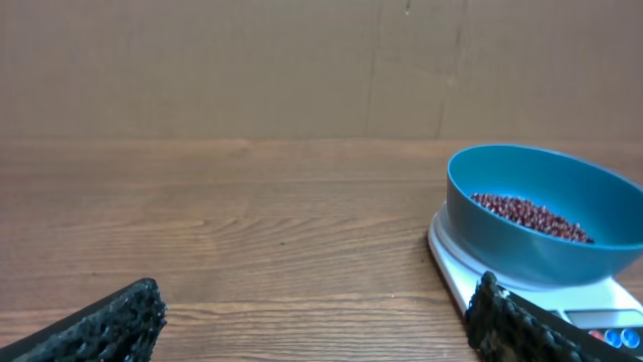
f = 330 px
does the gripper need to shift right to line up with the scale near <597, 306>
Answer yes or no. yes
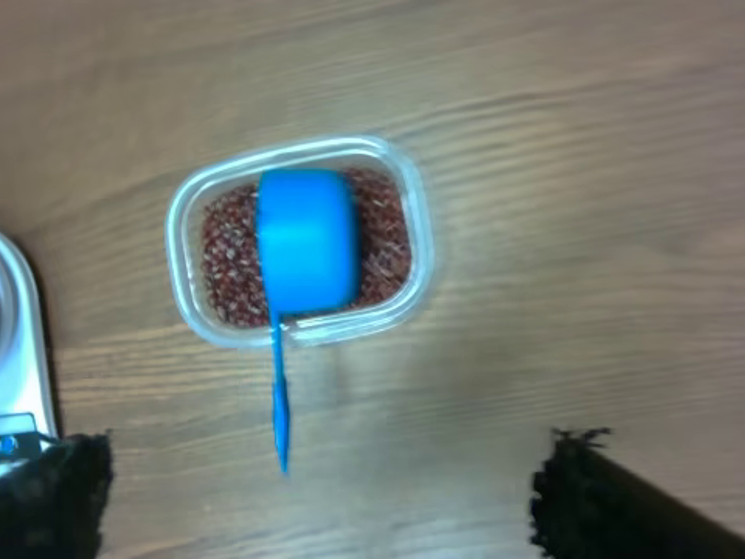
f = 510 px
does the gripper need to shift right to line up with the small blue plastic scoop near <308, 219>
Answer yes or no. no
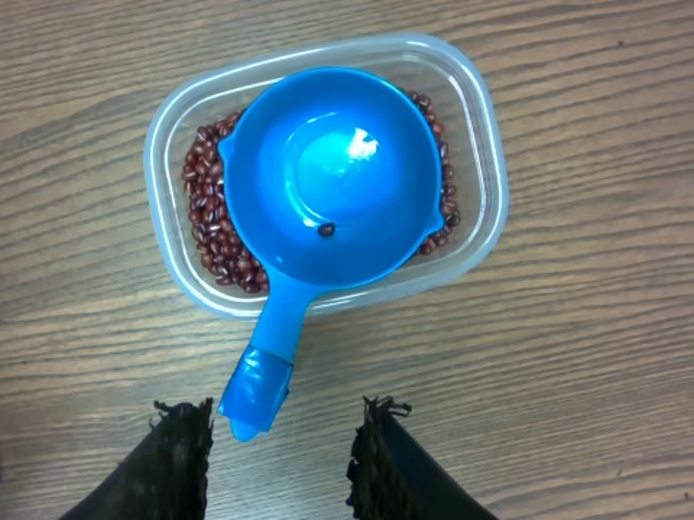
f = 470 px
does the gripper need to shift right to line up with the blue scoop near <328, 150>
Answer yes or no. yes
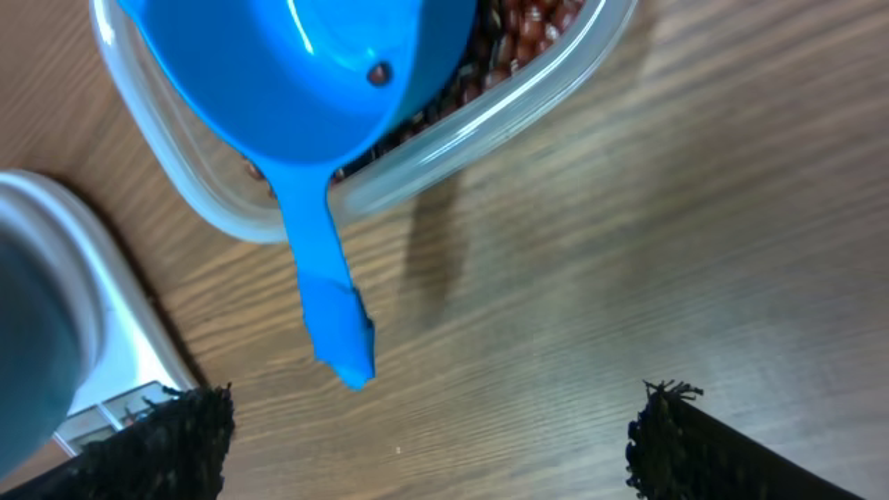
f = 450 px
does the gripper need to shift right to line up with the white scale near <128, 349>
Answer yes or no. no
